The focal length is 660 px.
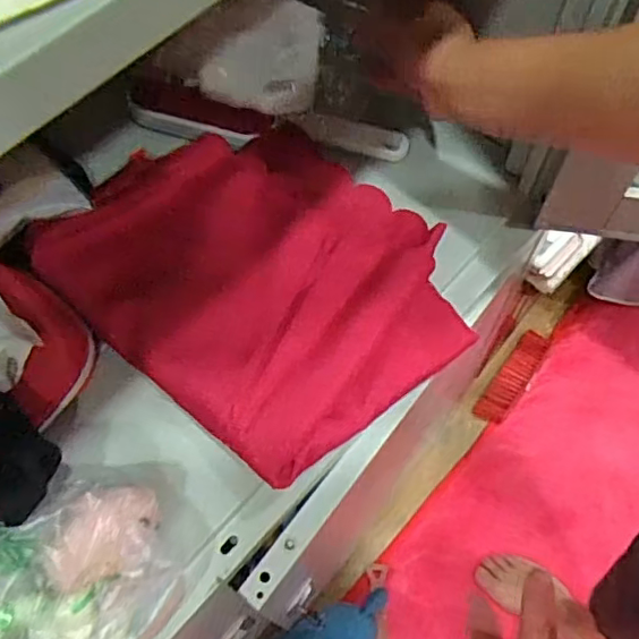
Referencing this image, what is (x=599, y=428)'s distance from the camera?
4.122 feet

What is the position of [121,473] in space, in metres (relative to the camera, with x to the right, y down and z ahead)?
(-0.139, 0.108, 0.465)

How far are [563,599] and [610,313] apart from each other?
56.4cm

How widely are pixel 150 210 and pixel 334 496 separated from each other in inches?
10.45

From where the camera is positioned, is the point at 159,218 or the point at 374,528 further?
the point at 374,528

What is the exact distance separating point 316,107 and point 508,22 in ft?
0.572

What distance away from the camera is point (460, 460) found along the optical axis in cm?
121.9

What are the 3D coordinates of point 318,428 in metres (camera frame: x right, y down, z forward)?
(0.000, 0.075, 0.453)

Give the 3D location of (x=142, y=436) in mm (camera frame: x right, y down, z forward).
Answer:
(-130, 86, 485)

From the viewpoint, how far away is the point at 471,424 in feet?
4.069

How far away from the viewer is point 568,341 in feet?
4.264

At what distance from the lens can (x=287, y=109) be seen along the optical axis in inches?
22.62

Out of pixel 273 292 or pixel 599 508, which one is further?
pixel 599 508

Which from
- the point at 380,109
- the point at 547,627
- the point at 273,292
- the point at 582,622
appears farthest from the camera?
the point at 582,622

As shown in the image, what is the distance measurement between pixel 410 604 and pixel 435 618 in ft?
0.151

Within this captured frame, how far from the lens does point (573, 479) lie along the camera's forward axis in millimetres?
1212

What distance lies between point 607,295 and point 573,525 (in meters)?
0.423

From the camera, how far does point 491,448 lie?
48.37 inches

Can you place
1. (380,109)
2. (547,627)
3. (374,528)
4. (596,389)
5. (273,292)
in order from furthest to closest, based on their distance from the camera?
(596,389) > (374,528) > (380,109) > (273,292) > (547,627)

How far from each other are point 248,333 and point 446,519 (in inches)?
32.76

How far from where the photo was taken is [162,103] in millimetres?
557

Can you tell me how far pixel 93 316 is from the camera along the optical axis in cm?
49.2
